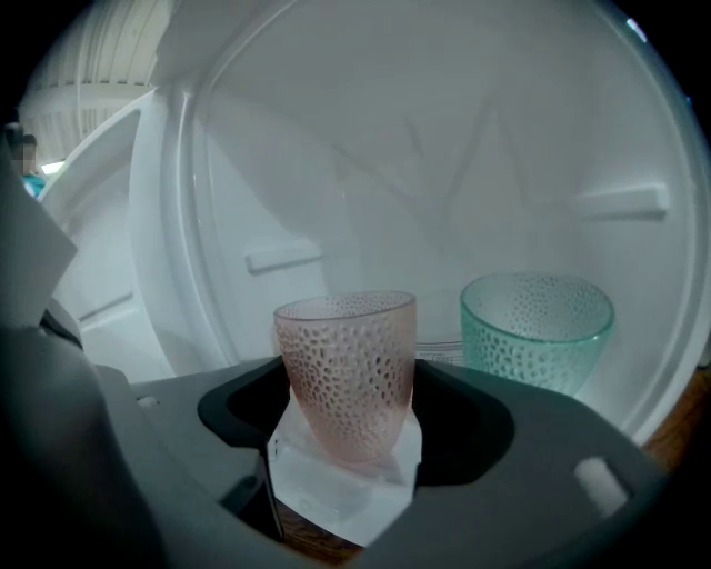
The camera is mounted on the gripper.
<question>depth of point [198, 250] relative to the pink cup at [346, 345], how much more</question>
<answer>23 millimeters.</answer>
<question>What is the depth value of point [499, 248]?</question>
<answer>141 millimeters.</answer>
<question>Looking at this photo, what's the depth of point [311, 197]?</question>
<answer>158 millimeters.</answer>
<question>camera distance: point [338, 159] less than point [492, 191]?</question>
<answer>No.</answer>
